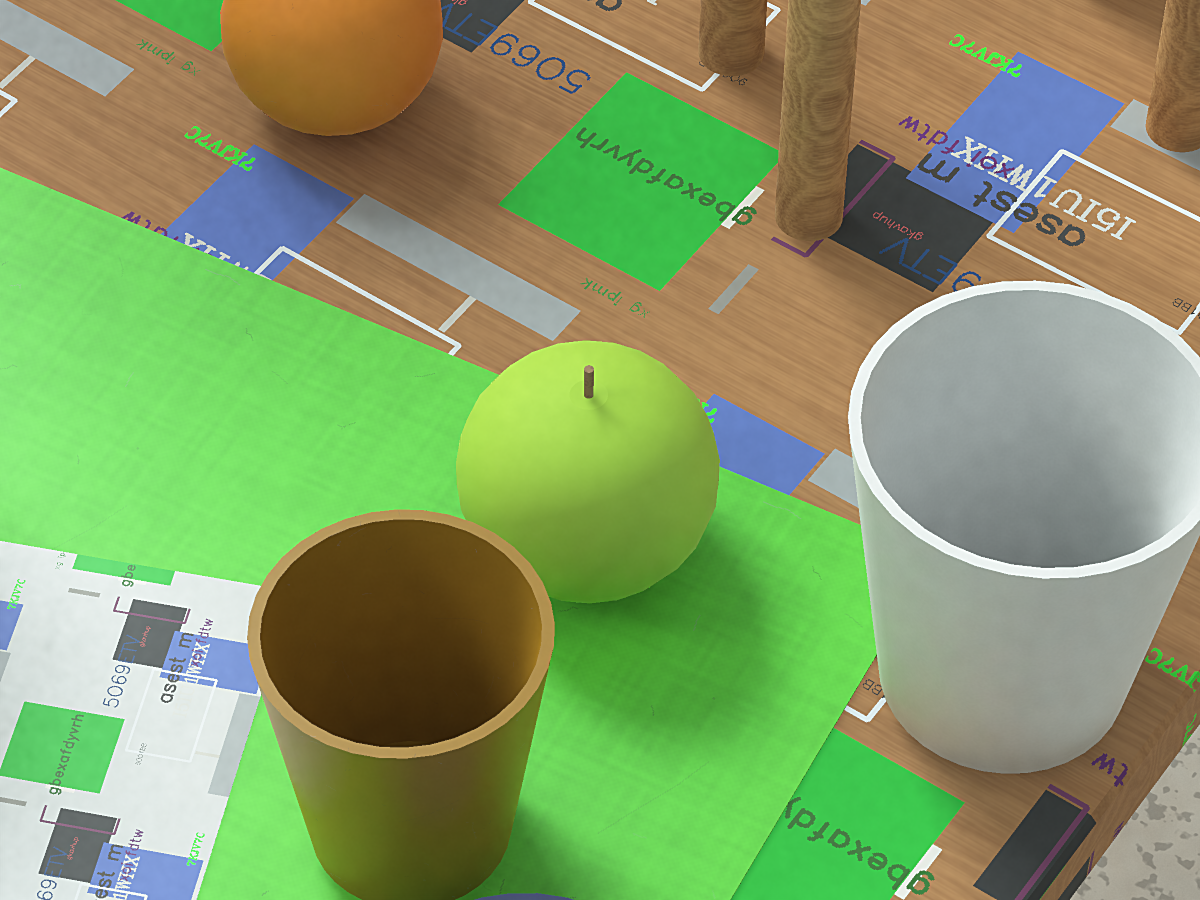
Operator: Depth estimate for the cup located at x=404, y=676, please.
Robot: 1.000 metres
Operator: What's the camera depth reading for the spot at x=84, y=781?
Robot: 1.012 metres
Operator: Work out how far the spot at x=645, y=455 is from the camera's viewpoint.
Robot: 1.006 metres
